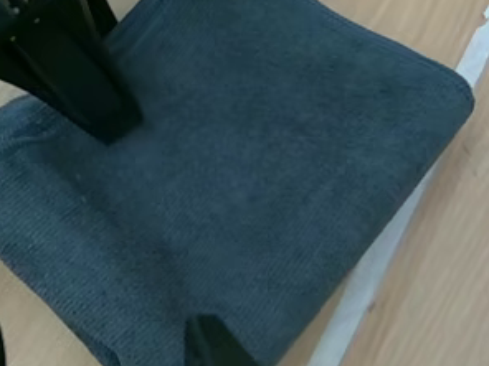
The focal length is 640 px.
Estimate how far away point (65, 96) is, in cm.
25.9
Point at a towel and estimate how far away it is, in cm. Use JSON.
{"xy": [291, 129], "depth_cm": 31.0}
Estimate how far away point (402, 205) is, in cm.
29.1
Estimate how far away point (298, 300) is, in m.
0.28
